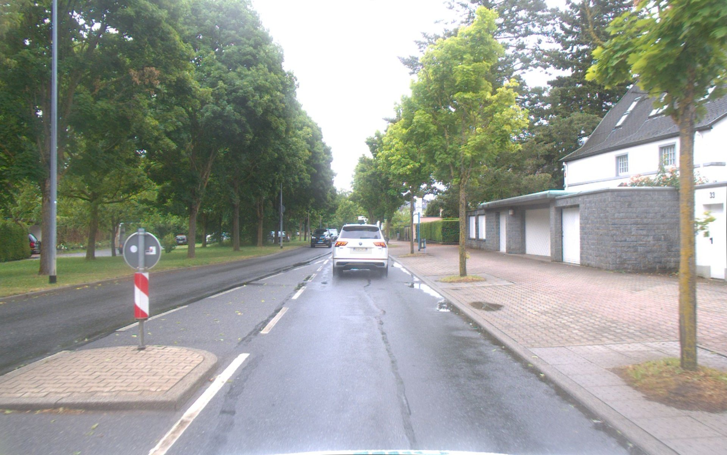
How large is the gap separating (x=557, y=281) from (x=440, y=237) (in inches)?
1536

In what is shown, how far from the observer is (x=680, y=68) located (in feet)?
18.2

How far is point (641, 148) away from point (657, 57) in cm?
2737

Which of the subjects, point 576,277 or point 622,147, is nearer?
point 576,277

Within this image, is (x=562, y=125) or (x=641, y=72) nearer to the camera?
(x=641, y=72)

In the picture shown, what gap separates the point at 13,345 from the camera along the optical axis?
7.89 meters

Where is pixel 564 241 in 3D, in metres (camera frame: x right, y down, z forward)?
(7.47, 0.65, 23.40)

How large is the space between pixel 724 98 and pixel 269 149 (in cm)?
2522

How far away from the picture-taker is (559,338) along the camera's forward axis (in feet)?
27.4

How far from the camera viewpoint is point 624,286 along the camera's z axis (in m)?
13.6

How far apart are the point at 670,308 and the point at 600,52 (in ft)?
18.0

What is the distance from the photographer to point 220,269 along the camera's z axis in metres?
22.2

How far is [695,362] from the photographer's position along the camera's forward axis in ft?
19.1

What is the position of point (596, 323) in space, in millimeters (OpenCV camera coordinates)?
(3491, 1459, 9387)

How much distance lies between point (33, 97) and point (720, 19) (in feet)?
61.4

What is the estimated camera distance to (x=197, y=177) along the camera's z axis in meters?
28.6

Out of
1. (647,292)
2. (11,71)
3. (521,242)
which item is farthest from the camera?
(521,242)

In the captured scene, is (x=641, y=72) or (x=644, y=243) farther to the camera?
(x=644, y=243)

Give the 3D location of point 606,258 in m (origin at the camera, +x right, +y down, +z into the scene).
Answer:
(7.24, 1.02, 18.66)

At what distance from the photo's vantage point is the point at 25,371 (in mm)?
5998

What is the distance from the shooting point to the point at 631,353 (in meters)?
7.21

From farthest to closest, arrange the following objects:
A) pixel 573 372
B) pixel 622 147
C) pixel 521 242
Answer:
pixel 622 147
pixel 521 242
pixel 573 372

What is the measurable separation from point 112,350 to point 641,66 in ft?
20.7
